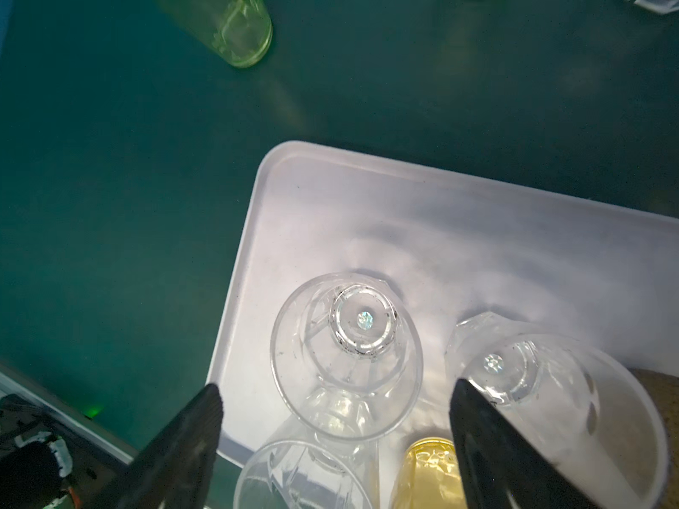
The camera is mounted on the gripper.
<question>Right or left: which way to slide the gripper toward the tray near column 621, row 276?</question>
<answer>Horizontally, the tray is offset from the gripper to the right.</answer>
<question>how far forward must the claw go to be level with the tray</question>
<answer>For the fingertips to be even with the tray, the arm must advance 11 centimeters.</answer>
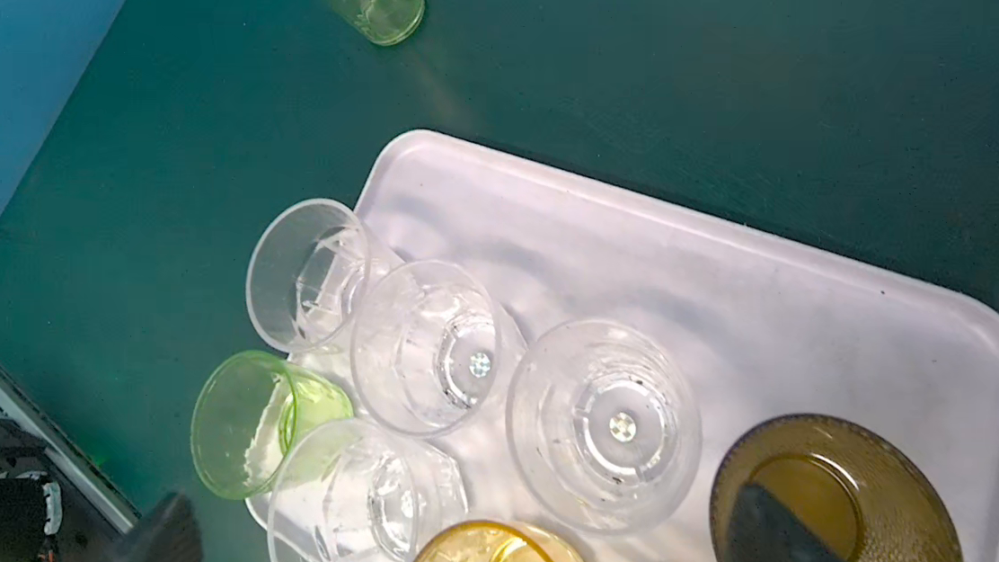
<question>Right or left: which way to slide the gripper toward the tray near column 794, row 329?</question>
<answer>Horizontally, the tray is offset from the gripper to the right.</answer>
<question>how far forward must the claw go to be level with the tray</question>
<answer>For the fingertips to be even with the tray, the arm must advance 20 centimeters.</answer>
